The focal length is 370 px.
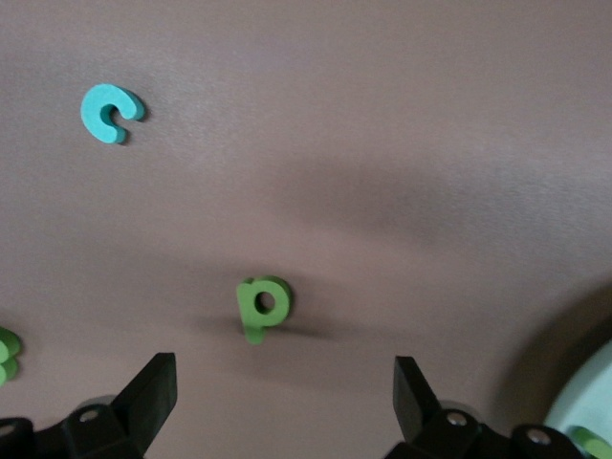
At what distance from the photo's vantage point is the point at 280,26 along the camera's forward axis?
6.31 inches

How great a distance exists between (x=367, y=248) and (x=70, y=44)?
164 millimetres

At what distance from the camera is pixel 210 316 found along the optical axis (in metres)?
0.191

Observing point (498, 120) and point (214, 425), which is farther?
point (214, 425)

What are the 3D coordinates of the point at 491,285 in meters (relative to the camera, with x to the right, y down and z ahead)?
(0.091, 0.026, 0.184)

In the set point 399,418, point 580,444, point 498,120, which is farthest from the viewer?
point 580,444

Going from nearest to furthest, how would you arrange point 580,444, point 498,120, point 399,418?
point 399,418 → point 498,120 → point 580,444

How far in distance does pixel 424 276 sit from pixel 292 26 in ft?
0.430

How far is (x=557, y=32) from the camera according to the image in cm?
15.9

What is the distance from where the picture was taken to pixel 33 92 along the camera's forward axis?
16.8 cm

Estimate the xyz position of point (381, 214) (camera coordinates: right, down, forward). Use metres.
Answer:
(0.034, -0.009, 0.177)

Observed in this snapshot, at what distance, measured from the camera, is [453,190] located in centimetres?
17.4

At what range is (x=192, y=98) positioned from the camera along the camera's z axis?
0.550 feet

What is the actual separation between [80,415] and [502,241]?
0.182m

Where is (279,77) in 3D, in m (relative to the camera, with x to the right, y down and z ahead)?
(-0.013, -0.069, 0.165)

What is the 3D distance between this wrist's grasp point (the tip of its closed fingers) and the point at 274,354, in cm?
3.2

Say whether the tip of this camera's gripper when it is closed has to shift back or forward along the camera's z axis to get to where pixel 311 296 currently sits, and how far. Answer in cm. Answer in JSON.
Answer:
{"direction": "forward", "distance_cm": 2.3}

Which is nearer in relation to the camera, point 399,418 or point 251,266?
point 399,418

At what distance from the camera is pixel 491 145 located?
0.556 ft

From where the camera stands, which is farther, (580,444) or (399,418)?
(580,444)

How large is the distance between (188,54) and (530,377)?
0.233 metres

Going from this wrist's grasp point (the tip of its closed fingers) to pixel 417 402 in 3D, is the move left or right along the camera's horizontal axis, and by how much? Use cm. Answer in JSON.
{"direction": "right", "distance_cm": 4.4}

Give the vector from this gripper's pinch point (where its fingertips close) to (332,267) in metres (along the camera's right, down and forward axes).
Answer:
(0.022, -0.046, 0.020)

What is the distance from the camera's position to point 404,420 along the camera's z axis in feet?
0.433

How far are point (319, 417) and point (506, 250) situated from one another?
0.432ft

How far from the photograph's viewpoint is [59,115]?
6.70 inches

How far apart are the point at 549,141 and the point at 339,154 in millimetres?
96
